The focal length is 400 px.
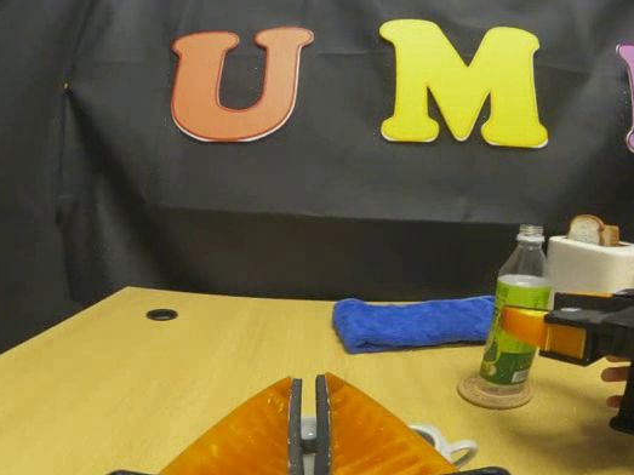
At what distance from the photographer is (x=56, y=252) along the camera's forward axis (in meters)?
0.72

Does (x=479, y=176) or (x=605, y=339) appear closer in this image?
(x=605, y=339)

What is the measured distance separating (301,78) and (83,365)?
0.68 m

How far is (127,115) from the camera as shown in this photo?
0.72 metres

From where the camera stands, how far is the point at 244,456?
0.296 ft

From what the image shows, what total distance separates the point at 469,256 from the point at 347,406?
644 millimetres

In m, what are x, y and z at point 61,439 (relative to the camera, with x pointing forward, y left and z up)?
(0.237, 0.218, -0.202)

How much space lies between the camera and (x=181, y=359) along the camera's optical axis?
1.460 feet

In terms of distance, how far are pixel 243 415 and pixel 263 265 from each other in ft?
2.06

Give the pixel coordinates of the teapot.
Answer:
(443, 444)

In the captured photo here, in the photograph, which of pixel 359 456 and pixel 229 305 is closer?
pixel 359 456

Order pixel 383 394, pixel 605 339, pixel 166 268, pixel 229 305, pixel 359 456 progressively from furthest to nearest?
1. pixel 166 268
2. pixel 229 305
3. pixel 383 394
4. pixel 605 339
5. pixel 359 456

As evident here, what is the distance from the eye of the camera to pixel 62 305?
0.73m

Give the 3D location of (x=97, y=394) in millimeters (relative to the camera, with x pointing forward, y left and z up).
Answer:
(327, 227, -190)

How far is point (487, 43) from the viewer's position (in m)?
0.65

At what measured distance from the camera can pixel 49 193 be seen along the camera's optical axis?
0.70 metres

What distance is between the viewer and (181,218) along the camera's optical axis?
73.7cm

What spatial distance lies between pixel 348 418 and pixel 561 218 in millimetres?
742
